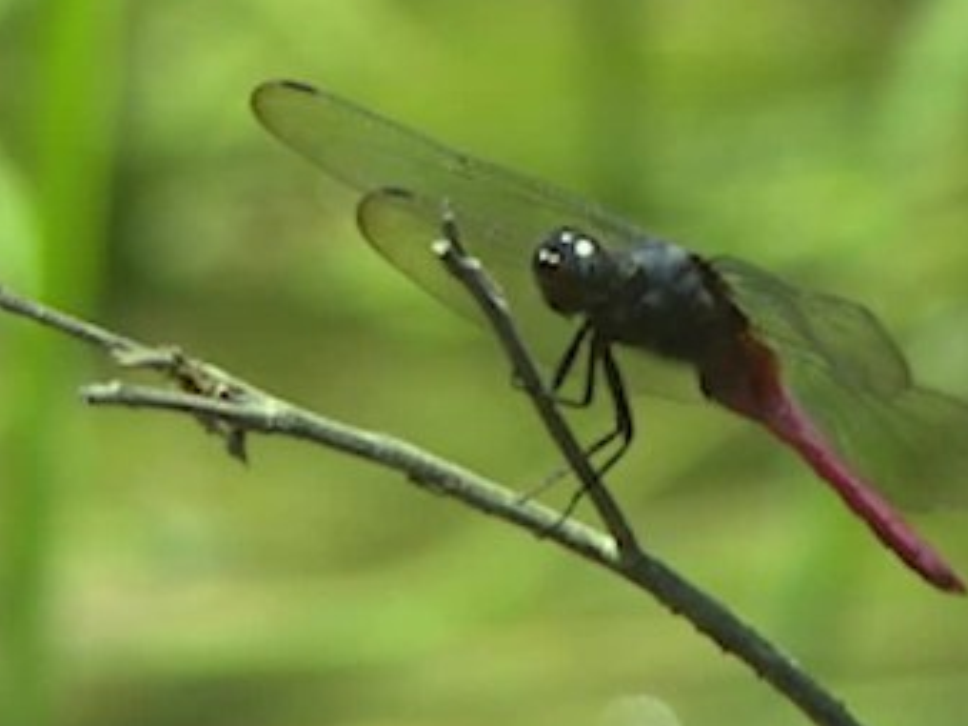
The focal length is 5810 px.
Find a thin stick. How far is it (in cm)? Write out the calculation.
Location: (532, 381)
Edges: (444, 210), (635, 555)
Size in pixels = √((635 − 444)² + (555 − 210)²) = 394 px
True size ≈ 2.7 cm
Depth = focal length × true size / size in pixels = 5810 × 2.7 / 394 = 39.8 cm
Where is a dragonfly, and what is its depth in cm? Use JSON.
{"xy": [669, 321], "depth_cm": 45.6}
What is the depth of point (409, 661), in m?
0.653
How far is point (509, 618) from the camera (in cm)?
66.2
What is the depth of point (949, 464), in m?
0.468
